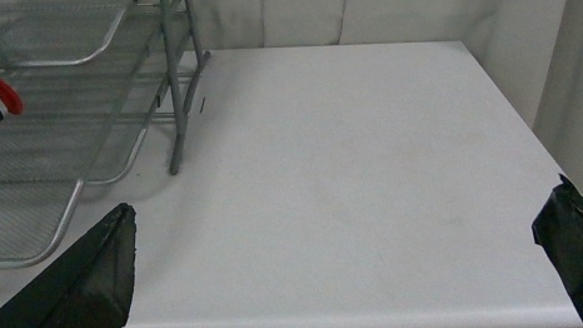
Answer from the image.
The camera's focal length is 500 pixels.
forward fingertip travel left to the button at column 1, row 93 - 26.7 centimeters
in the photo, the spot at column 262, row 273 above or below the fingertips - below
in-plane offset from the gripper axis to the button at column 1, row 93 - left 23.1 centimeters, down 12.9 centimeters
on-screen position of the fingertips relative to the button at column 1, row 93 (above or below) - below
